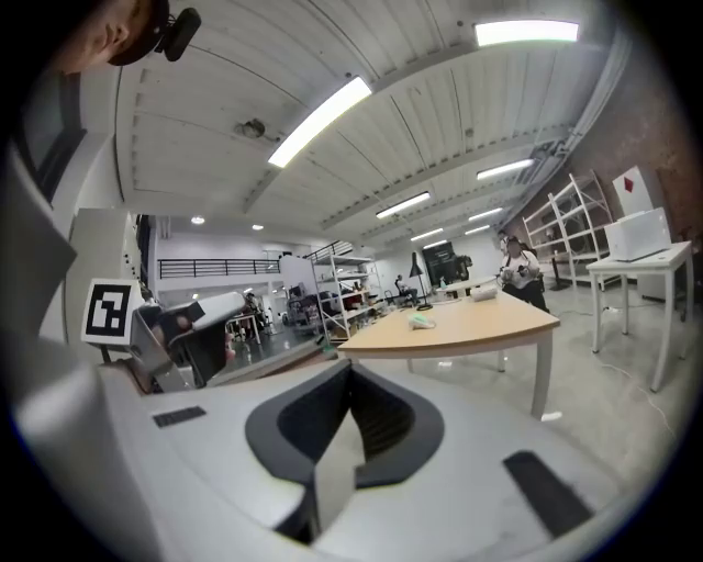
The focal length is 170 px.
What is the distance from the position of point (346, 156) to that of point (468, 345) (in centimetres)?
265.8

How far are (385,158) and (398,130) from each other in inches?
22.26

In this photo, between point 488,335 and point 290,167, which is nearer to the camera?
point 488,335

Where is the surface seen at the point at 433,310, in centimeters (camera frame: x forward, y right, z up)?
(128.1, 68.6, -25.9)

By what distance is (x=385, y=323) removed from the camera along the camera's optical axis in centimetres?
126.2

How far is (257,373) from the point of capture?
213.9 cm

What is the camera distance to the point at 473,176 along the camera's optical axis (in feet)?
9.834

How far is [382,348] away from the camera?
76.6 cm

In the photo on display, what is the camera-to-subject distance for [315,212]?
360.2 cm

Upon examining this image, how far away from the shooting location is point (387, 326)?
1.133 m

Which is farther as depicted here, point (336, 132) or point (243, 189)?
point (243, 189)

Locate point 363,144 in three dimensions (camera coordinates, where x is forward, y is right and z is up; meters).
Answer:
(1.933, 0.172, 1.876)

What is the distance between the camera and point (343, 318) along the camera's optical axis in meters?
3.407

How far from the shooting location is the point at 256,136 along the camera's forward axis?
1.105 m

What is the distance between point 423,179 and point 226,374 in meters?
4.730

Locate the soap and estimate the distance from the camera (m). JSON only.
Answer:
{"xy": [423, 322], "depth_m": 0.862}

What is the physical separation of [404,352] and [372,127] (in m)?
2.462
